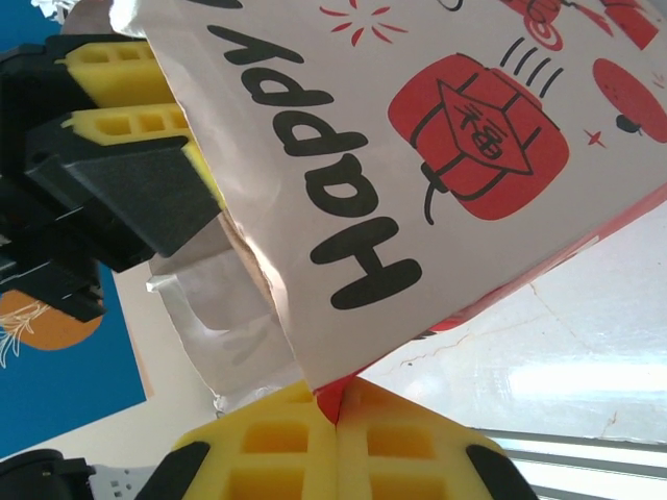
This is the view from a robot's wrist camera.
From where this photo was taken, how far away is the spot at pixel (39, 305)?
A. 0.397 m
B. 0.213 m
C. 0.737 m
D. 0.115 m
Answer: C
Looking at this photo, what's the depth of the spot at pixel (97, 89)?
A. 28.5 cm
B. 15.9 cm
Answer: B
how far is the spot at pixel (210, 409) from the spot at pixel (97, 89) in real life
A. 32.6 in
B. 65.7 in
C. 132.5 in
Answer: A
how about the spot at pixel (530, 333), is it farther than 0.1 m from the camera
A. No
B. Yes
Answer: B
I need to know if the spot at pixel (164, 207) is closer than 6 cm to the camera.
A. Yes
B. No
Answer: B
